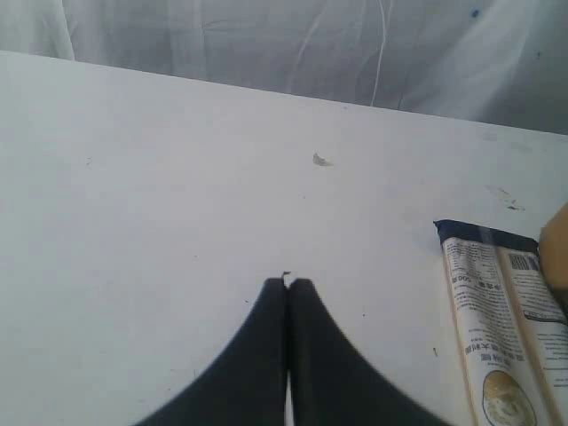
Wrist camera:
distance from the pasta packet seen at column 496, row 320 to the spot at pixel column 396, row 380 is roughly 0.09 metres
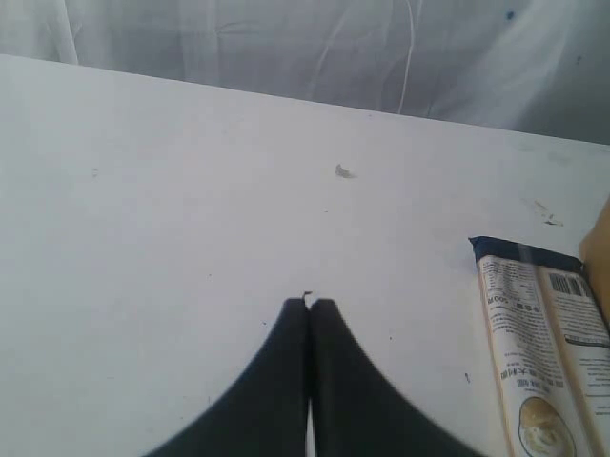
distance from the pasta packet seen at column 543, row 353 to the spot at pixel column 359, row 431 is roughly 0.31 metres
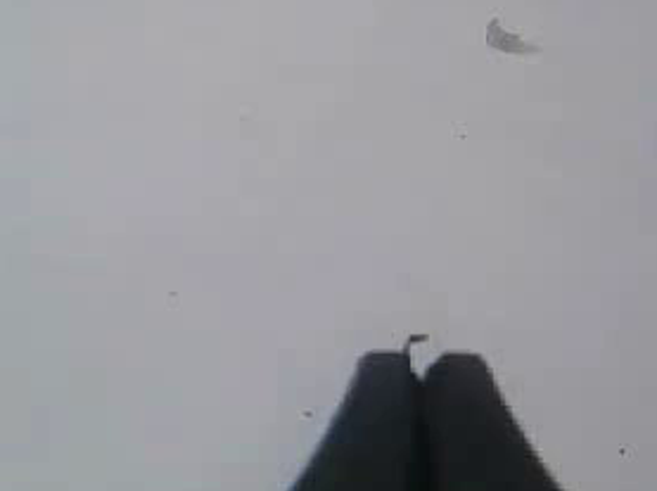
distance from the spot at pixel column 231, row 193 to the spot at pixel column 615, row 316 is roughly 0.14 metres
